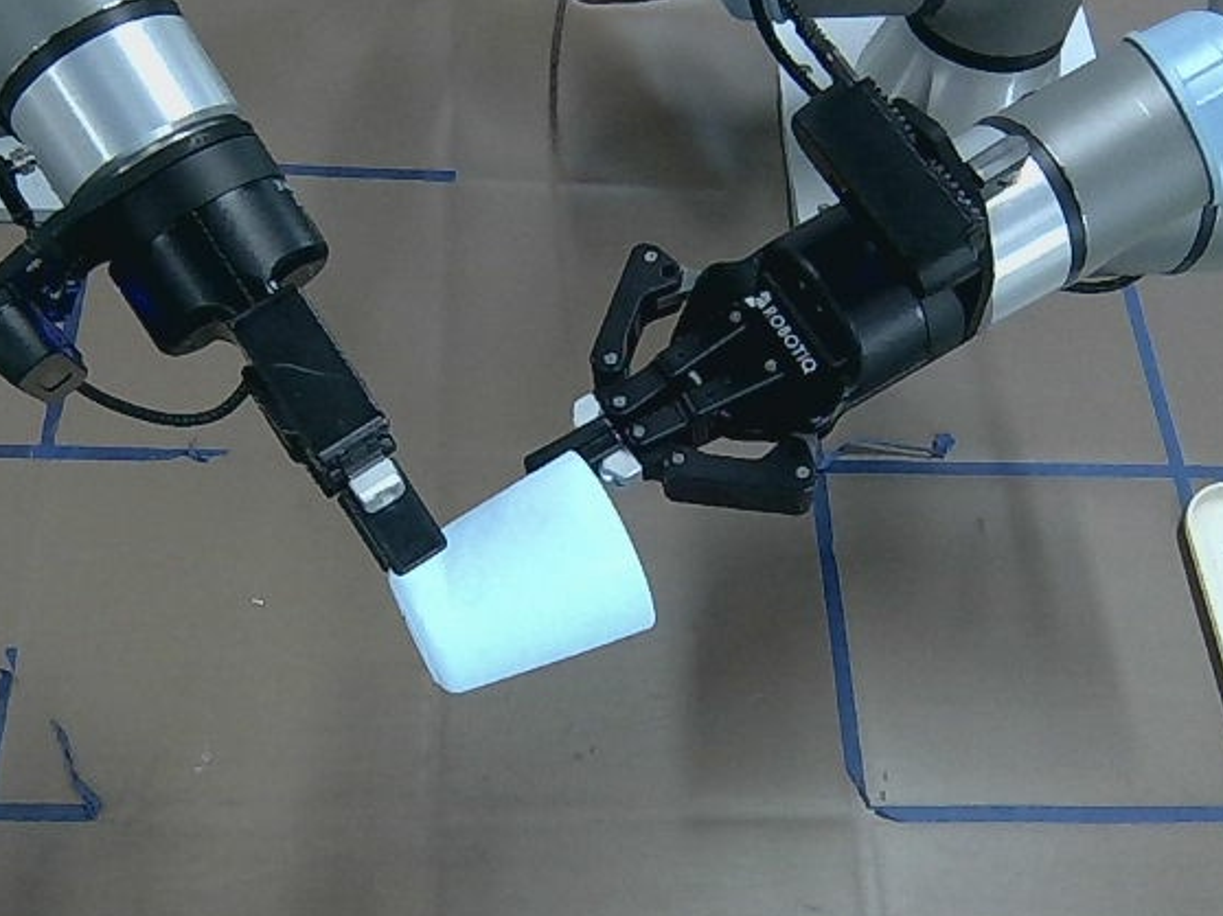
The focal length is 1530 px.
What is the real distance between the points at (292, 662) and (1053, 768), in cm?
44.7
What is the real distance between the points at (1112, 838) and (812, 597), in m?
0.22
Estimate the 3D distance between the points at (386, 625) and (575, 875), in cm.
18.8
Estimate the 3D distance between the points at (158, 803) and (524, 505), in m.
0.38
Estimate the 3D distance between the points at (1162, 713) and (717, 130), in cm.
51.8
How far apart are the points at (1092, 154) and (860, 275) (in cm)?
10.4
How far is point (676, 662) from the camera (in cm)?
90.4
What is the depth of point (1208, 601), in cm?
94.1
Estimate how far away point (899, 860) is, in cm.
85.2
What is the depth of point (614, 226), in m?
1.08
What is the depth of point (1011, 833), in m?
0.86
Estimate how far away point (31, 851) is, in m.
0.83
